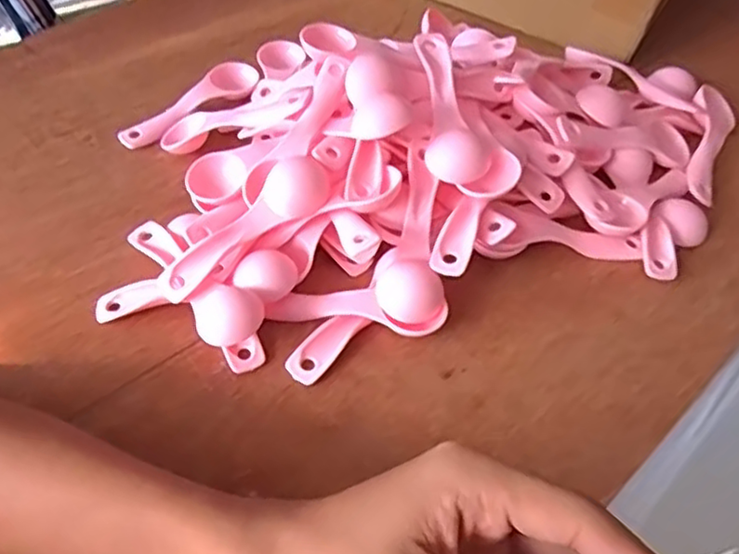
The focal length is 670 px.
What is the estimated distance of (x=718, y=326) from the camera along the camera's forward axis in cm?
40.5

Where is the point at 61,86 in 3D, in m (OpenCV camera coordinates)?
(-0.234, -0.145, 0.488)

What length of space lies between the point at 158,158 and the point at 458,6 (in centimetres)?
32.0

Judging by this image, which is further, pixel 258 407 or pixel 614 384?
pixel 614 384

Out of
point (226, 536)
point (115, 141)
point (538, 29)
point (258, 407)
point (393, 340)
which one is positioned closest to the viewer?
point (226, 536)

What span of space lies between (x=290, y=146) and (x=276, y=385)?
0.14 m

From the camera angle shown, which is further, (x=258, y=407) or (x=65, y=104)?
(x=65, y=104)

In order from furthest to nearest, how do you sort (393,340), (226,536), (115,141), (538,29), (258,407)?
(538,29) → (115,141) → (393,340) → (258,407) → (226,536)

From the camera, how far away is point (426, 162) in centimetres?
39.5

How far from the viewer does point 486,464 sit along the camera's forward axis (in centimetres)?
22.4

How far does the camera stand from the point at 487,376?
1.200 ft

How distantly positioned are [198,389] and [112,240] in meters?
0.12

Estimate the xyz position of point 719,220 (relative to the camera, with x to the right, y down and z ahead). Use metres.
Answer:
(0.222, -0.036, 0.465)

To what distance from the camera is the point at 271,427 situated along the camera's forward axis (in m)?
0.33

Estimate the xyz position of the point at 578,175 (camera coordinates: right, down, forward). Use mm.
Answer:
(125, -62, 429)

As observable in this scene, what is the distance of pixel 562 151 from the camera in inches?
16.88

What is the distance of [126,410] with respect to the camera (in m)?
0.33

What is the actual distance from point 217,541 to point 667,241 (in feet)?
1.07

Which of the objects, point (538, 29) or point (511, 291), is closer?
point (511, 291)

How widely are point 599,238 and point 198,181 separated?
246 millimetres

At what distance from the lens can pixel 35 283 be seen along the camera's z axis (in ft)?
1.20

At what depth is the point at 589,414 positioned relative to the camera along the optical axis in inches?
14.15

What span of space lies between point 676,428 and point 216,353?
9.25 inches
